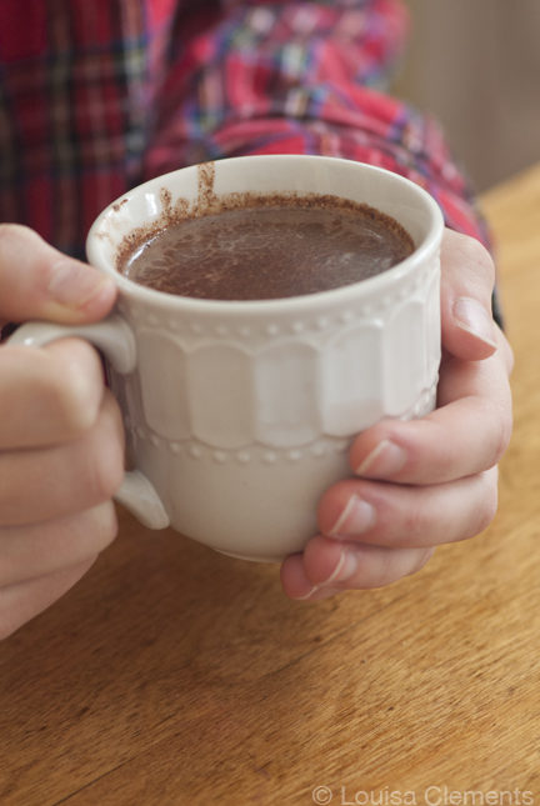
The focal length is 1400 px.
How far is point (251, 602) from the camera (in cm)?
44.8
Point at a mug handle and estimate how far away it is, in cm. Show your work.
Pixel: (124, 364)
Opposite edges: (76, 326), (159, 526)
Span in the image = √((159 - 76)² + (526 - 326)²) = 217 px
Real span ≈ 5.9 cm
Distance = focal length · real span / span in the image = 1400 · 5.9 / 217 = 38.1 cm
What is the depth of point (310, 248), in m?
0.419
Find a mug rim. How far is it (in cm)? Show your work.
Pixel: (276, 301)
Opposite edges: (89, 261), (441, 234)
Span in the image = √((441 - 89)² + (261 - 234)²) = 353 px
Real span ≈ 9.2 cm
Distance = focal length · real span / span in the image = 1400 · 9.2 / 353 = 36.5 cm
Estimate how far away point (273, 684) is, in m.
0.416
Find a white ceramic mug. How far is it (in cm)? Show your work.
Pixel: (260, 361)
Opposite edges: (155, 526), (384, 170)
Span in the image = √((384 - 155)² + (526 - 170)²) = 423 px
Real span ≈ 11.4 cm
Distance = focal length · real span / span in the image = 1400 · 11.4 / 423 = 37.7 cm
